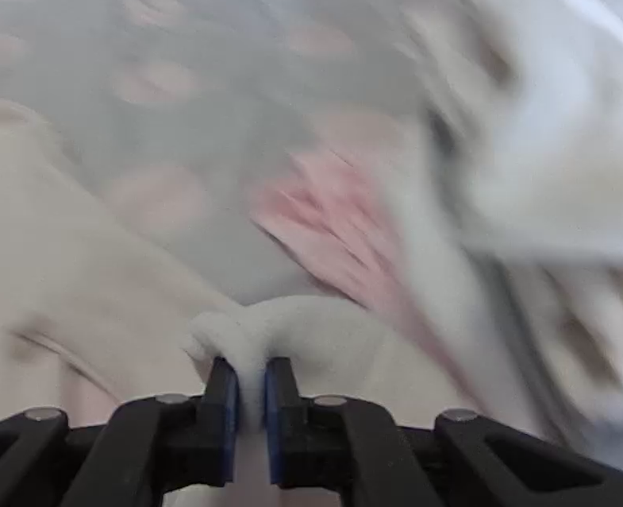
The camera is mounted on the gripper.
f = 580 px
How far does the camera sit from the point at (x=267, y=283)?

Estimated at 360 millimeters.

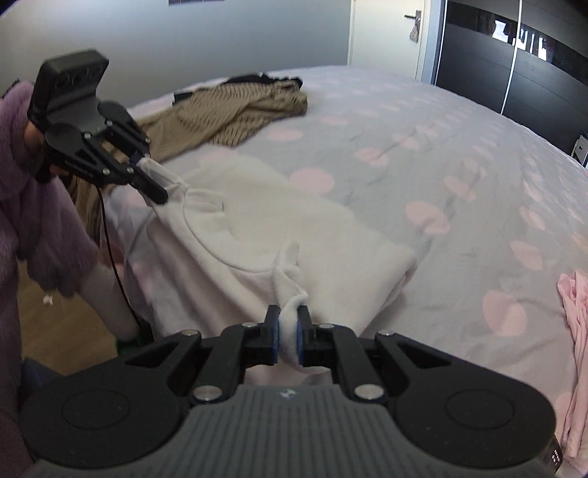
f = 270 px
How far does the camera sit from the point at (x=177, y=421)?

Estimated at 44 millimeters.

